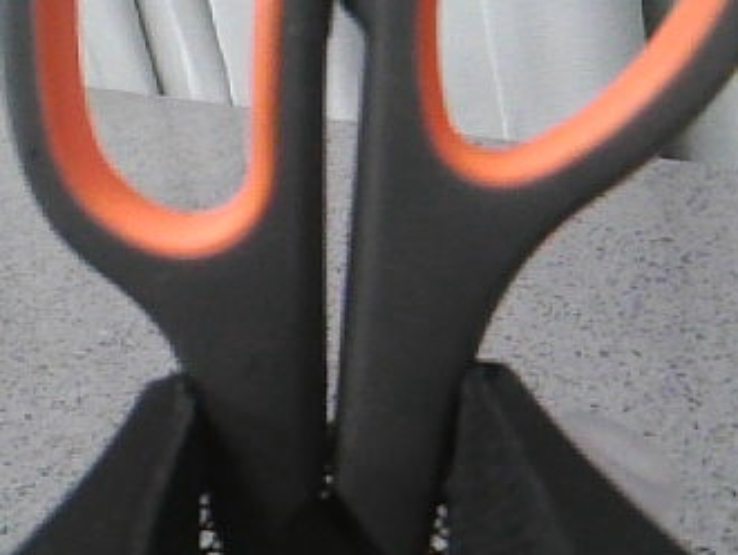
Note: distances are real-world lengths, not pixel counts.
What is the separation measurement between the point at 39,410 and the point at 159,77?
355 mm

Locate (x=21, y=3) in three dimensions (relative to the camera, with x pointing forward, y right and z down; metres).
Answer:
(0.093, -0.030, -0.024)

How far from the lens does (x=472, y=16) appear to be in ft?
1.674

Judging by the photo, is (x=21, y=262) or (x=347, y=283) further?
(x=21, y=262)

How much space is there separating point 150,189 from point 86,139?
1.490 feet

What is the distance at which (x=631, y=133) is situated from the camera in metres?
0.096

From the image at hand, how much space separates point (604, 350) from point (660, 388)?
2.7 cm

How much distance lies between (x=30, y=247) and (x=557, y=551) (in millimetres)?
461

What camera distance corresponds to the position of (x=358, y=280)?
0.334 ft

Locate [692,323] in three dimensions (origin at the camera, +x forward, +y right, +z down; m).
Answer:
(0.362, 0.104, 0.014)

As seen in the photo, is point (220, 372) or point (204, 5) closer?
point (220, 372)

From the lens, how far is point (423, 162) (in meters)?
0.096

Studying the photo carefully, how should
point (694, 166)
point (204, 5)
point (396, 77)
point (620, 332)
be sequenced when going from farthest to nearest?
point (204, 5), point (694, 166), point (620, 332), point (396, 77)

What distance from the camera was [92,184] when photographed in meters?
0.098

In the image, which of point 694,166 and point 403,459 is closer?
point 403,459

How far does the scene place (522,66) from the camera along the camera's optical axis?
0.495 meters

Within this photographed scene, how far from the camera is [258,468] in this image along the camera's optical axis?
108 millimetres

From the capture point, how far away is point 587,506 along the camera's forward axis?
0.087m

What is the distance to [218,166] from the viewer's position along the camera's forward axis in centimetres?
55.7

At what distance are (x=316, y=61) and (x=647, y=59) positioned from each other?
0.030m

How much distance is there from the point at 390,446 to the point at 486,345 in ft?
0.867

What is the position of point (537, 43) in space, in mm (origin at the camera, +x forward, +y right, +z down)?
(483, 76, -104)

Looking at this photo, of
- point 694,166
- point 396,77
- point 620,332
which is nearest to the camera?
point 396,77
